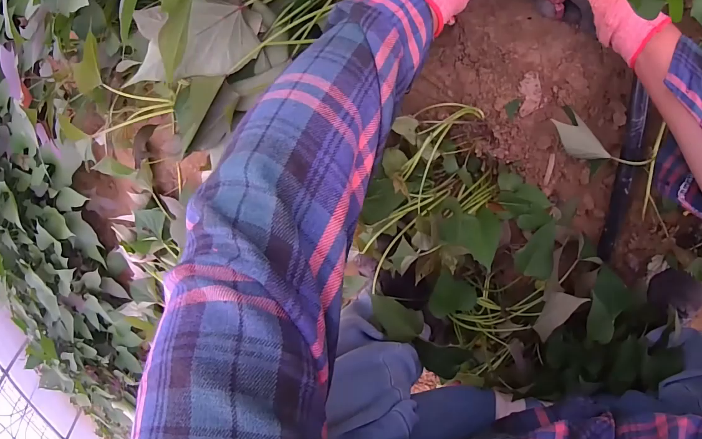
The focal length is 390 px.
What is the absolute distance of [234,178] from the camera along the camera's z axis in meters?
0.19

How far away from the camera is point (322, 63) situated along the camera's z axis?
0.702 feet

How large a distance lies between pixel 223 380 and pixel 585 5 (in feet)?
1.17

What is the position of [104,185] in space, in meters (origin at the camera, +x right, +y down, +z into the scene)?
(-0.553, -0.078, 0.730)

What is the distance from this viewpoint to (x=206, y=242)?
6.87 inches

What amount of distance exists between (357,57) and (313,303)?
146mm

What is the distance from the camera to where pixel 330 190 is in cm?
19.7

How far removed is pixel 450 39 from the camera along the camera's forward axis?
41.6 cm

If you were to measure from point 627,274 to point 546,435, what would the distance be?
38.8 cm

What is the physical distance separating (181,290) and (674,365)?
17.58 inches

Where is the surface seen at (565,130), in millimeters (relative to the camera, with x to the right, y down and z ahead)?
(205, -88, 325)

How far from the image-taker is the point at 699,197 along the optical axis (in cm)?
22.6

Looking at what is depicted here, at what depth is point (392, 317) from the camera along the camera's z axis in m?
0.40

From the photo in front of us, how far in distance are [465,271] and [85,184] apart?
0.79 m

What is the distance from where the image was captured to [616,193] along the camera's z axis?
383 millimetres

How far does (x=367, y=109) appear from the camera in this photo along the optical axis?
220 mm

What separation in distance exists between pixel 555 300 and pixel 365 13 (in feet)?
1.05

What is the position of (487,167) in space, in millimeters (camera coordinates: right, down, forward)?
(154, -61, 417)
